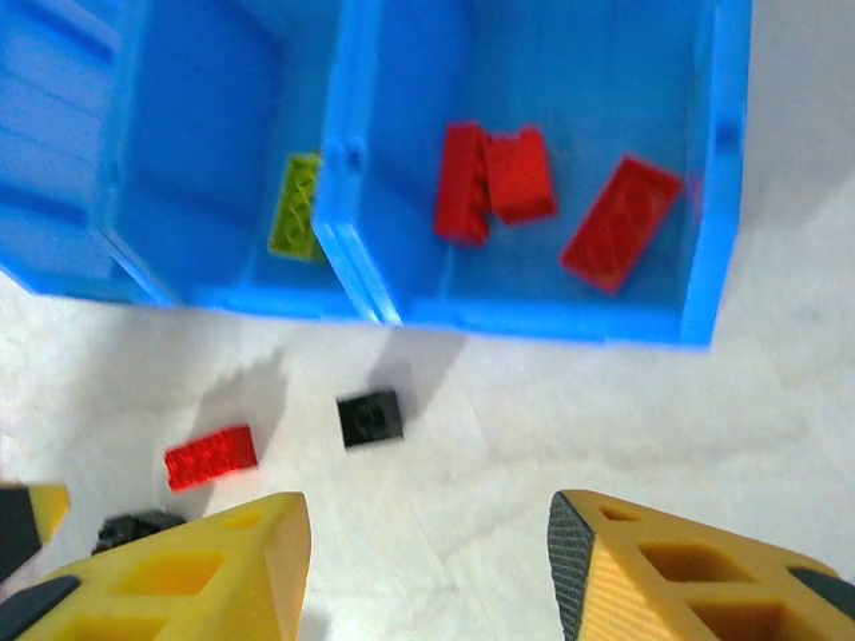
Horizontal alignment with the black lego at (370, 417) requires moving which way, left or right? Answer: left
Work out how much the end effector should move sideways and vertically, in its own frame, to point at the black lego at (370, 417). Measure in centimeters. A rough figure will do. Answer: left by 3, down by 11
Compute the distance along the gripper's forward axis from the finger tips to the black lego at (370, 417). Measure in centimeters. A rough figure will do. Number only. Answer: 19
